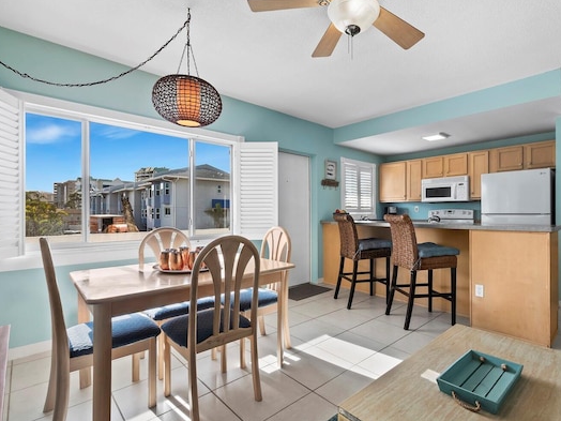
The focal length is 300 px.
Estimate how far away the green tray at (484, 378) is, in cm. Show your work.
Edges: (448, 367), (511, 391)
Real span ≈ 27.6 cm
Apparent span = √((511 - 448)² + (391 - 367)²) = 67 px
Depth = focal length · real span / apparent span = 300 · 27.6 / 67 = 123.6 cm
